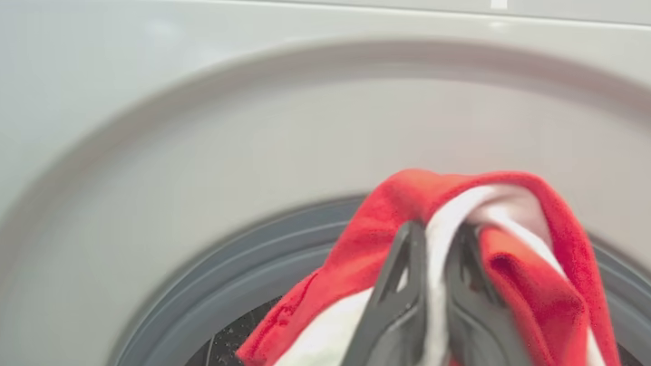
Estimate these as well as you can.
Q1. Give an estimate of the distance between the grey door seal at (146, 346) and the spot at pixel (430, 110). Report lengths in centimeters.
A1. about 15.1 cm

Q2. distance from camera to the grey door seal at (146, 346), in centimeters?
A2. about 20.5 cm

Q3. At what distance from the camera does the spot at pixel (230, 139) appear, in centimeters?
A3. about 16.7 cm

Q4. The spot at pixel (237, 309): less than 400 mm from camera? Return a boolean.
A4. true

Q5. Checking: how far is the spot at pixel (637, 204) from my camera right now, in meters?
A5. about 0.135 m

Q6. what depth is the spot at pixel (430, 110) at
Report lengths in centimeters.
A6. about 14.6 cm

